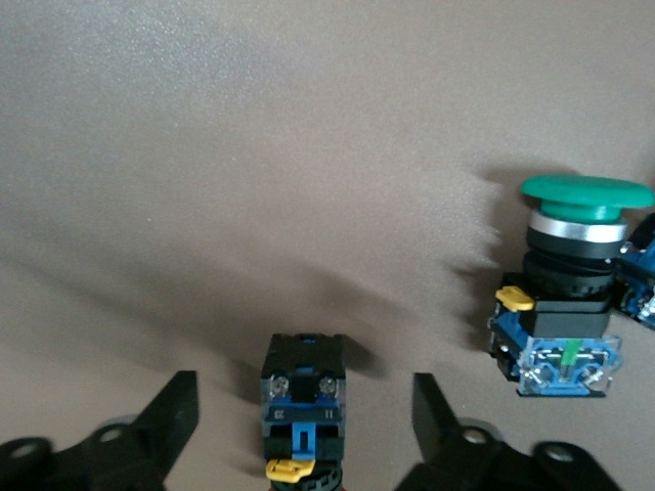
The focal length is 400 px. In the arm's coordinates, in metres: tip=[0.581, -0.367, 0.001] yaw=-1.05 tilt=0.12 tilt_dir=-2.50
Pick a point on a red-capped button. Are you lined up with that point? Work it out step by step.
Red-capped button: at (303, 409)
Going straight down, the gripper lands at: (305, 399)
Error right in the picture ≈ 0.001 m
Error up in the picture ≈ 0.013 m (measured in the arm's xy plane; from this camera angle, the point appears below the landing spot)
Picture right, in the arm's axes = (cos(yaw), sin(yaw)) = (cos(-1.05), sin(-1.05)) = (0.498, -0.867)
Picture up, in the arm's axes = (-sin(yaw), cos(yaw)) = (0.867, 0.498)
Move = error right · picture right + error up · picture up = 0.001 · (0.498, -0.867) + 0.013 · (0.867, 0.498) = (0.012, 0.006) m
Target = tip + move = (0.581, -0.367) + (0.012, 0.006) = (0.593, -0.361) m
Length of the move = √(0.012² + 0.006²) = 0.013 m
Lined up (within 0.02 m)? 0.013 < 0.02, so yes
